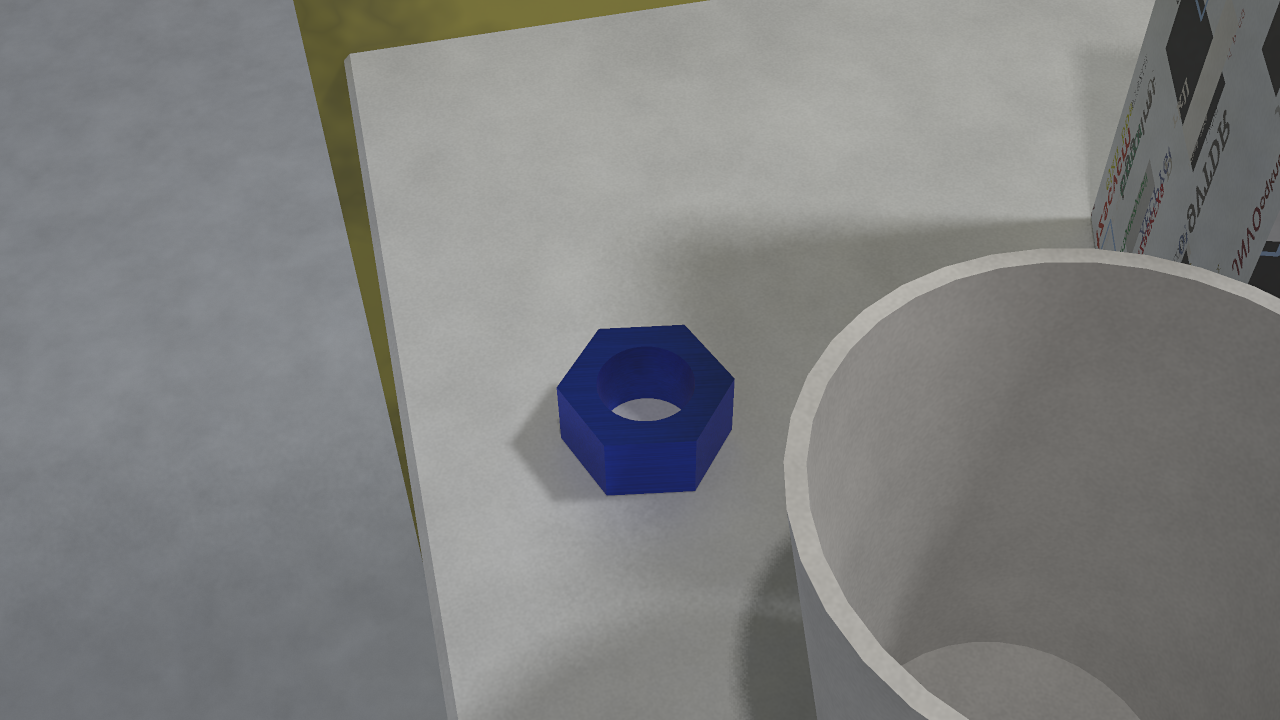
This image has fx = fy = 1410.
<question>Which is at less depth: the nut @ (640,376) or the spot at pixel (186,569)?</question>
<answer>the nut @ (640,376)</answer>
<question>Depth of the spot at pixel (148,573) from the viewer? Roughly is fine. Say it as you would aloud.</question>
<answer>one hundred twenty-six centimetres</answer>
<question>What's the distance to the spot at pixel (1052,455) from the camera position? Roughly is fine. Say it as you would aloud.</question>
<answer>twenty-three centimetres</answer>
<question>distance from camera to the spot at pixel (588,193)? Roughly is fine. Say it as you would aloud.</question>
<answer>thirty-six centimetres</answer>
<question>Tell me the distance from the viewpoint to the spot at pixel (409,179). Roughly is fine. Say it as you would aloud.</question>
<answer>thirty-six centimetres</answer>
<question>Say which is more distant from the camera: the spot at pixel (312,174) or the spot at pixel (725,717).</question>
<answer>the spot at pixel (312,174)</answer>
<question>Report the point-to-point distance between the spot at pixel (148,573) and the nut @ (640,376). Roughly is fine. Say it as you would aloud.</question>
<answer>one hundred seven centimetres</answer>
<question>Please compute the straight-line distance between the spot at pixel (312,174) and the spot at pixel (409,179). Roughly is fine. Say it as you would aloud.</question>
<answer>one hundred thirty-one centimetres</answer>
